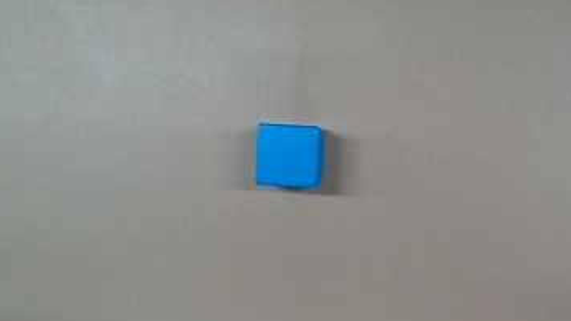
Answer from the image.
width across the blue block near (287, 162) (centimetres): 5.1
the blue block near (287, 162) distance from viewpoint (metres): 0.492
